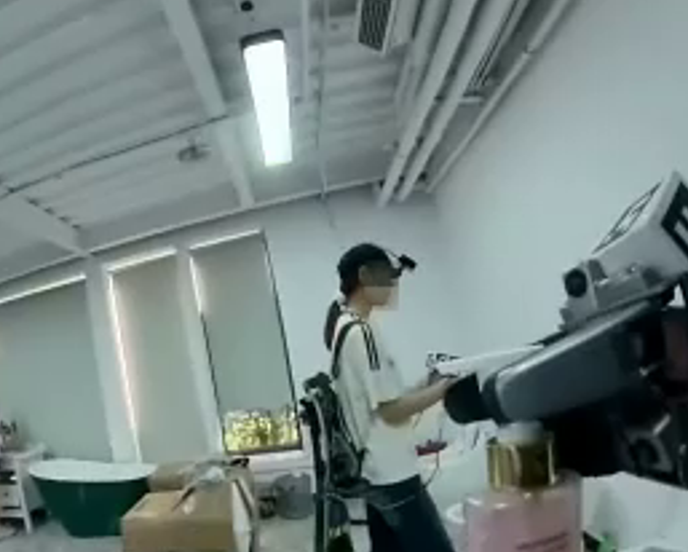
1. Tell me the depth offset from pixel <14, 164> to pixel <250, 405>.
Around 1.58 meters.
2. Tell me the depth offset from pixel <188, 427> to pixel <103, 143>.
Around -1.20 meters.
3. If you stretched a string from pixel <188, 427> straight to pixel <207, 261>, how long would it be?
Around 1.67 meters.
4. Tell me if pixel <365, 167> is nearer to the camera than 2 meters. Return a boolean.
False
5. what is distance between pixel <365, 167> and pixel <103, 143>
Around 2.16 meters.
